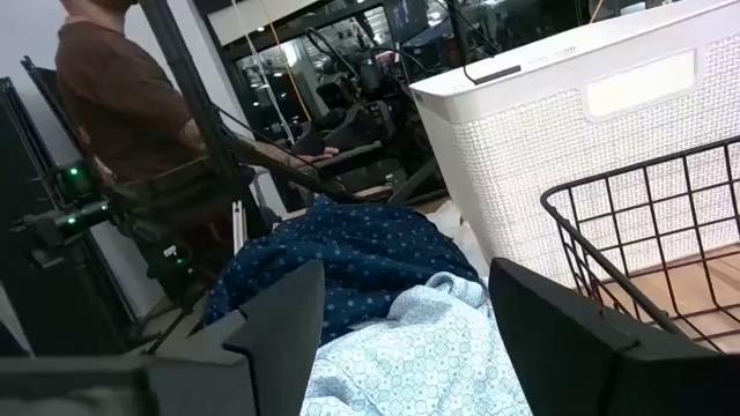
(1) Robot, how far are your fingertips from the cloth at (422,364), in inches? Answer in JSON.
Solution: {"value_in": 5}
